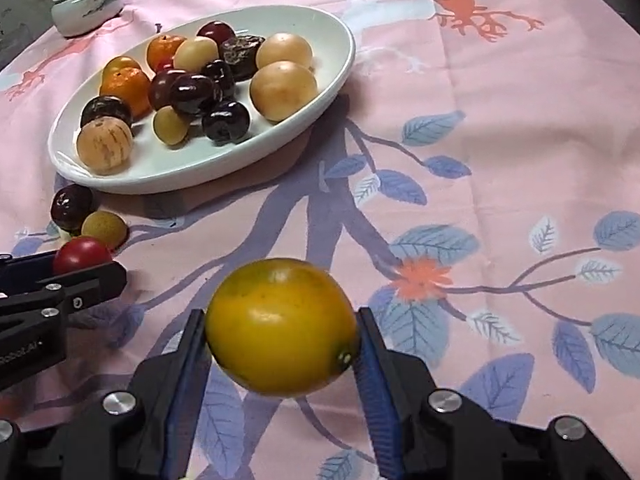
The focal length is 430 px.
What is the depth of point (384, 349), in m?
0.097
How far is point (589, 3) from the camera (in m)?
0.323
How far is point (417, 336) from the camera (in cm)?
16.7
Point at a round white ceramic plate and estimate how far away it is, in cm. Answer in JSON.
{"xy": [322, 31], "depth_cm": 33.8}
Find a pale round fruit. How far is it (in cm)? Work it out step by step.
Location: (283, 88)
Opposite edges: (254, 106), (308, 68)
Size in the image = sqrt((308 - 254)^2 + (106 - 68)^2) = 66 px
Real size: about 4.4 cm
Depth = focal length * real size / size in the image = 430 * 4.4 / 66 = 28.7 cm
